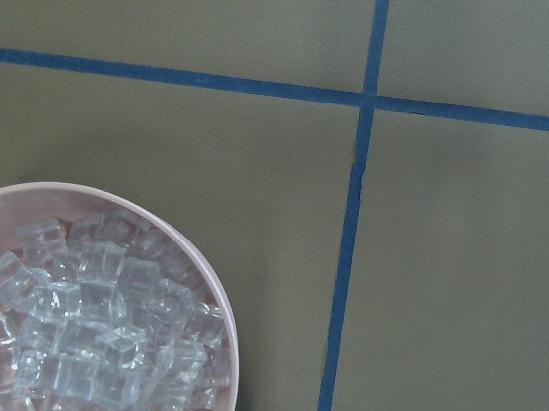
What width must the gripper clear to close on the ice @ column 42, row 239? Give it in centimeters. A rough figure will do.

3 cm

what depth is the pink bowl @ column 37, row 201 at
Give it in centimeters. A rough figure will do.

26 cm

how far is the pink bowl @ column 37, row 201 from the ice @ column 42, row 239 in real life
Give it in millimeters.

41 mm

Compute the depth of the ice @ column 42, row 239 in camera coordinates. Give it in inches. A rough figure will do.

12 in

